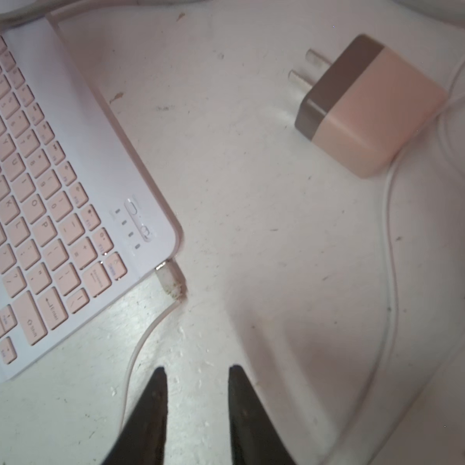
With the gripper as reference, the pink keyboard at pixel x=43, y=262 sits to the left.
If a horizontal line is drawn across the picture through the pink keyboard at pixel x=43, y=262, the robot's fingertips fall below it.
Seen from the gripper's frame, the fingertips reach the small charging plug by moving 3in to the right, 3in up and 2in forward.
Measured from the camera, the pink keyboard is 7in away.
